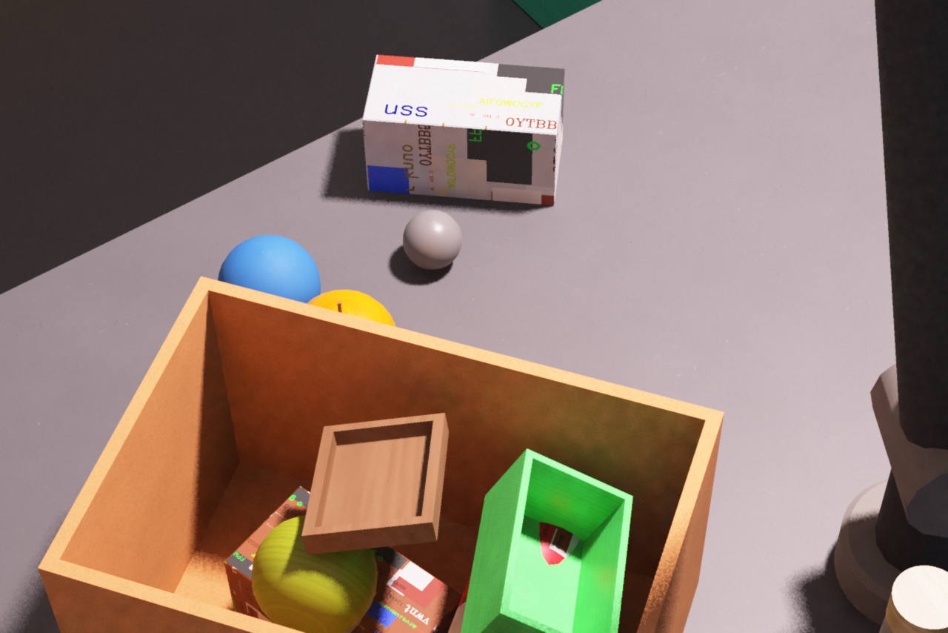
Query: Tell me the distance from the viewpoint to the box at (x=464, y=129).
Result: The box at (x=464, y=129) sits about 1.29 m away.
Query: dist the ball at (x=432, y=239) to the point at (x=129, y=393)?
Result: They're about 0.22 m apart.
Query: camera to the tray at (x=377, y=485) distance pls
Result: Roughly 1.03 m from the viewpoint.
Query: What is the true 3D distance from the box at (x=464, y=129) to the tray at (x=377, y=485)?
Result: Estimated: 0.34 m.
